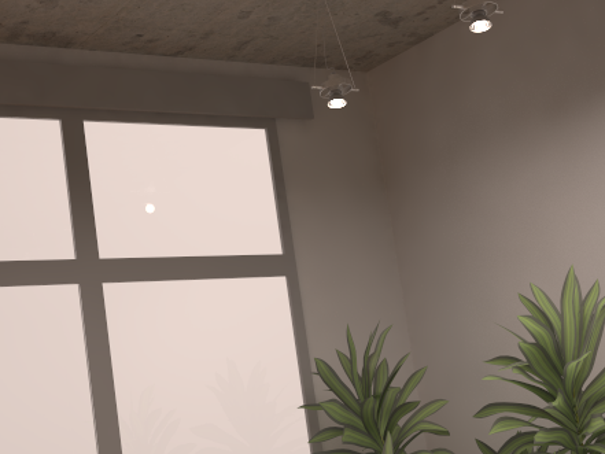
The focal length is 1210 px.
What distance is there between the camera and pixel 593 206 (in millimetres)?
4850

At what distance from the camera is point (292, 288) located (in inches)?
214

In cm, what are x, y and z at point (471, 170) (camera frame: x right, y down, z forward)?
(74, -25, 541)

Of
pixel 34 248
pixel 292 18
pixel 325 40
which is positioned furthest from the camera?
pixel 325 40

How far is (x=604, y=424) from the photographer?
3.72 meters

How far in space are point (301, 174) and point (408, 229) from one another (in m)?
0.58

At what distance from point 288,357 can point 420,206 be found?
973 millimetres

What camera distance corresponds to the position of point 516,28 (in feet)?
17.0

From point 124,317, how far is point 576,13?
2.19 metres

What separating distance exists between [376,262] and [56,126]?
66.2 inches

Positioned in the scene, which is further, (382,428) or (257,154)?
(257,154)

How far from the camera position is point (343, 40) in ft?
18.0

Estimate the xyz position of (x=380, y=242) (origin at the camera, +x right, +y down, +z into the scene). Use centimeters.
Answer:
(37, 7, 580)

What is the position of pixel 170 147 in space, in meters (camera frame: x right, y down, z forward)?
(-0.57, -0.34, 5.24)

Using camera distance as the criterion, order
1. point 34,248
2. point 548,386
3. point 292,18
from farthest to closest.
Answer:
point 292,18 → point 34,248 → point 548,386

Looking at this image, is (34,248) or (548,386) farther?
(34,248)

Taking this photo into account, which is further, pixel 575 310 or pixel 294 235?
pixel 294 235

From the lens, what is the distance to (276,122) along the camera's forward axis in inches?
221

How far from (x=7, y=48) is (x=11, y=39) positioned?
6cm

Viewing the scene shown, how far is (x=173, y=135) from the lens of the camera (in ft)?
17.3

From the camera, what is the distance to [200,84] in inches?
211

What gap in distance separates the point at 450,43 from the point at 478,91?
0.29 meters

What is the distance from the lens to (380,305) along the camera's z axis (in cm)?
571
